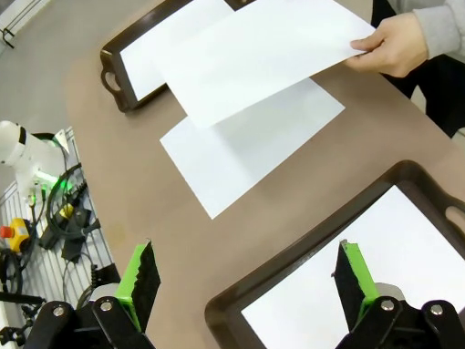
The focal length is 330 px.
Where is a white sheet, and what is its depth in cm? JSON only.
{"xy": [169, 29], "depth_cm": 77.3}
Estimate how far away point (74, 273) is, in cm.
74.3
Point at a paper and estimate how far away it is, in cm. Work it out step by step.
Location: (222, 159)
Opposite edges: (185, 179), (307, 79)
Span in the image = √((307 - 185)² + (179 - 79)²) = 158 px
Actual span ≈ 28.8 cm
Distance from the camera = focal length · actual span / span in the image = 330 · 28.8 / 158 = 60.2 cm
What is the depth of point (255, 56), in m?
0.460
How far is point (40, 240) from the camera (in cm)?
79.1
